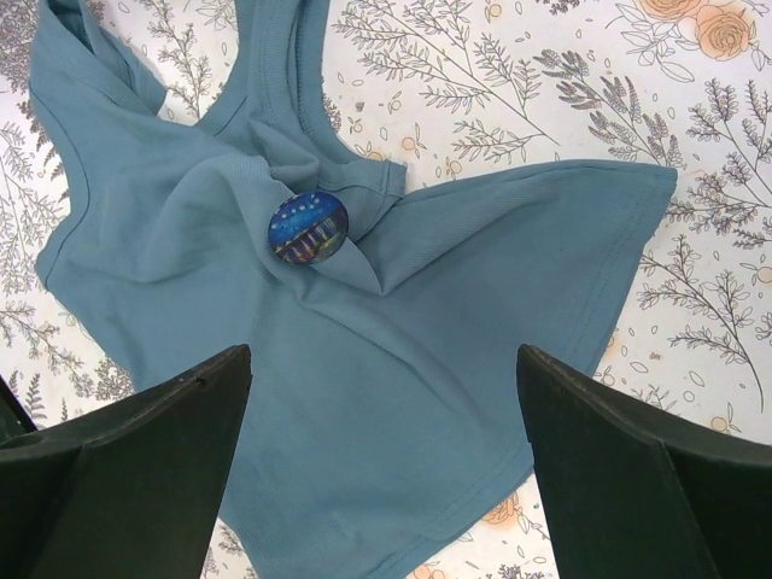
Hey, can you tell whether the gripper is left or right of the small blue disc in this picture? Right
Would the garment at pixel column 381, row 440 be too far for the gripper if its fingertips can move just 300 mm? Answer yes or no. No
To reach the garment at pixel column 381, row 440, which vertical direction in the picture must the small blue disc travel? Down
